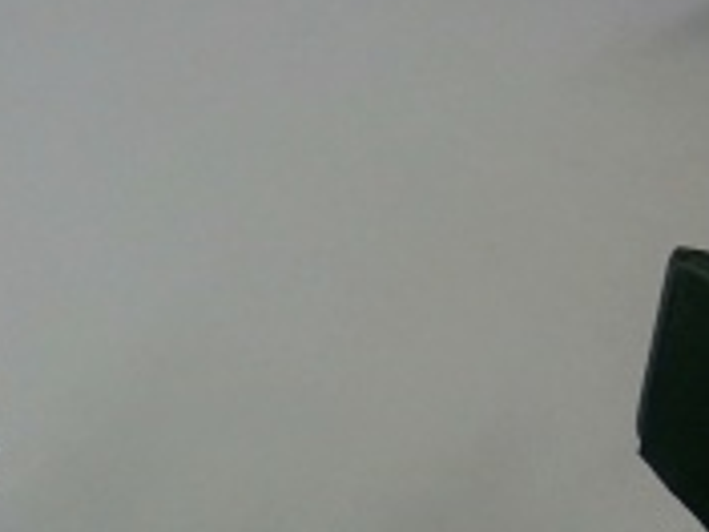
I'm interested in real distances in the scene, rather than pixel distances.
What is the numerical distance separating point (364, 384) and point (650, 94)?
18.7 centimetres

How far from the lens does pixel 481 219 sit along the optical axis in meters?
0.263

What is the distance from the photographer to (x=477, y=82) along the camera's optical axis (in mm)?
328

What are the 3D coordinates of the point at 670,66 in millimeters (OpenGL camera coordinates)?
(118, 74, -353)

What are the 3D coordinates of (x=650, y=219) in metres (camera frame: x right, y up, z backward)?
(0.086, 0.013, -0.272)

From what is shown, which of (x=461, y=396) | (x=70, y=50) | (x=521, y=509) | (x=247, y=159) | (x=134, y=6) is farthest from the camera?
(x=134, y=6)

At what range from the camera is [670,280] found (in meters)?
0.101

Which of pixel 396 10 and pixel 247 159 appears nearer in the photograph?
pixel 247 159

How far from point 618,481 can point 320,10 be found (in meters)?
0.241

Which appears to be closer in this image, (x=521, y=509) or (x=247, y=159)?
(x=521, y=509)

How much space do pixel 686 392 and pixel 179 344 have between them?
13.6cm

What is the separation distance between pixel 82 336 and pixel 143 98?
0.118m

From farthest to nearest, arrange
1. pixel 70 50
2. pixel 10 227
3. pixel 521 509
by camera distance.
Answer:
pixel 70 50, pixel 10 227, pixel 521 509

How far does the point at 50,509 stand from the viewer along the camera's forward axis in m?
0.169

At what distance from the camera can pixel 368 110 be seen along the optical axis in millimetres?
306

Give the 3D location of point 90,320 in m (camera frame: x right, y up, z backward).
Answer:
(-0.066, -0.014, -0.213)

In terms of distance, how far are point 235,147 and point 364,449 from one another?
0.125m

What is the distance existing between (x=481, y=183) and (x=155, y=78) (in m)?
0.122

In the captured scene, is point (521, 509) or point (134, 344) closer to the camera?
point (521, 509)

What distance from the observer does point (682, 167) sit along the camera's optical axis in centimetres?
29.6

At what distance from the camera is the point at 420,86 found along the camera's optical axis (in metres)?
0.323

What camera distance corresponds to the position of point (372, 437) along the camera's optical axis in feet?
0.636

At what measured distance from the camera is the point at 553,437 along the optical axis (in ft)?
0.657
